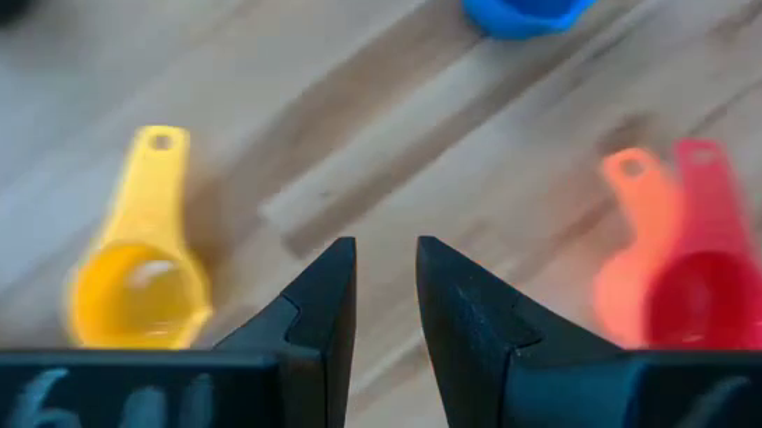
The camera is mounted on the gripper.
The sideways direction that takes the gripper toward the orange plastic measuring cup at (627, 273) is right.
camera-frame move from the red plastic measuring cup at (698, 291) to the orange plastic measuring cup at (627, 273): 4.3 cm to the left, 1.1 cm up and 0.1 cm forward
